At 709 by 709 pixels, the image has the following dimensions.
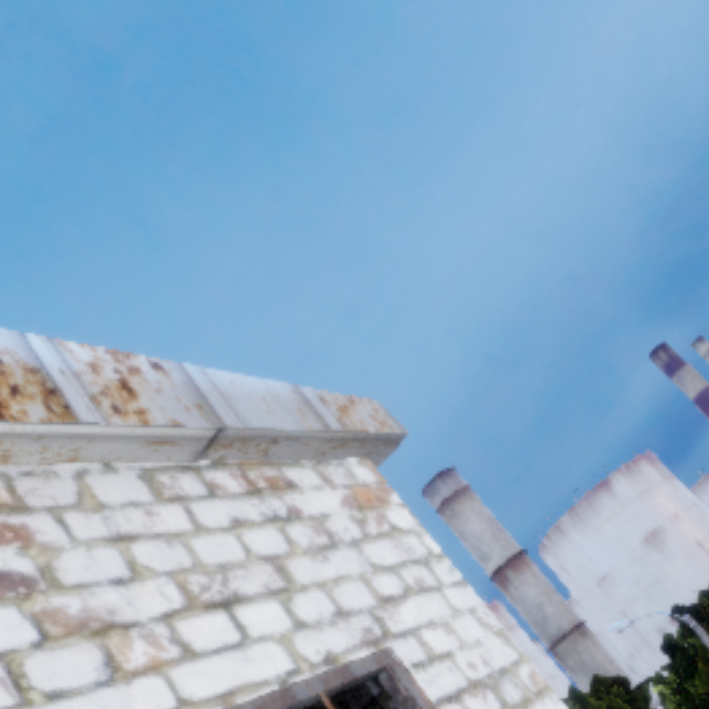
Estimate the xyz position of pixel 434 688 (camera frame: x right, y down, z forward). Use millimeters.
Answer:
(489, 2043, 5034)

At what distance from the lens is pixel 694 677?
137ft

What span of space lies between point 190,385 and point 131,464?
69cm

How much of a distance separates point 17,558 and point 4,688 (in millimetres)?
690

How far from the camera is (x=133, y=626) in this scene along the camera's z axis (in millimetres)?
3978

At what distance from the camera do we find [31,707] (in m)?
3.32

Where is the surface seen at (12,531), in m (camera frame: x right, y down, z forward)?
(-1.54, 0.83, 4.00)

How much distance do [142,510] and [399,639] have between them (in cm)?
177

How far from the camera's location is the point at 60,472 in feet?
14.9

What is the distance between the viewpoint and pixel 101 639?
380 centimetres

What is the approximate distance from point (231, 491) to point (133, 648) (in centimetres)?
158

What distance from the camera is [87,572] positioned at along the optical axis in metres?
4.08

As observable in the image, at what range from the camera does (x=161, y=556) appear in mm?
4482

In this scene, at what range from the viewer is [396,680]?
16.3 ft

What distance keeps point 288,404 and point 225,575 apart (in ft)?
5.44

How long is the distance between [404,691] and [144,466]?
200 centimetres

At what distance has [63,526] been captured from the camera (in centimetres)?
422

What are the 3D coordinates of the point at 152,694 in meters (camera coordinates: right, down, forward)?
(-0.87, 1.50, 3.73)
